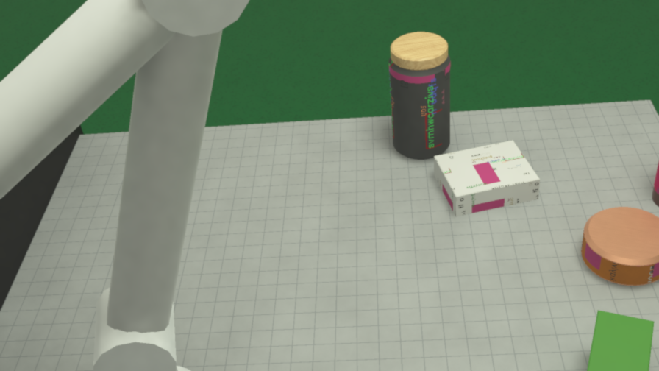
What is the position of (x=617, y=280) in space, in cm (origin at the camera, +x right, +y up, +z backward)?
(27.7, -9.2, -79.8)

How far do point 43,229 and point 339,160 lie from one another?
35.3cm

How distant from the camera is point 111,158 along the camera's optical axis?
1.050m

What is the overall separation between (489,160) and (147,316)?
1.525ft

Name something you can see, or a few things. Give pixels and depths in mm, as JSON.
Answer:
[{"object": "jar", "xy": [420, 95], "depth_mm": 926}, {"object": "can", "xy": [622, 246], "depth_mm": 796}, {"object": "box", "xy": [485, 178], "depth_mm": 904}]

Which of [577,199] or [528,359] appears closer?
[528,359]

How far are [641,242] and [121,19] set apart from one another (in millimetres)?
557

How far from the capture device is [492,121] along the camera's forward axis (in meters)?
1.038

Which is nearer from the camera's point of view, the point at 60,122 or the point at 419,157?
the point at 60,122

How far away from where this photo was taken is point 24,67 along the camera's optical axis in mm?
461

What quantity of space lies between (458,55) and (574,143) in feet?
5.508

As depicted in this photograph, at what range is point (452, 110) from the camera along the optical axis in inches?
93.93

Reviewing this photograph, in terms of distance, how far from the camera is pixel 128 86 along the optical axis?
2657mm

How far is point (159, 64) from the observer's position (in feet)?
1.616

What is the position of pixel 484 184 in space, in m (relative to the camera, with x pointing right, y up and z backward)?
(0.168, 0.001, -0.897)

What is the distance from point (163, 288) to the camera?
0.600 meters

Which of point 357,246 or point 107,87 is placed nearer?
point 107,87

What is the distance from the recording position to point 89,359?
791 millimetres
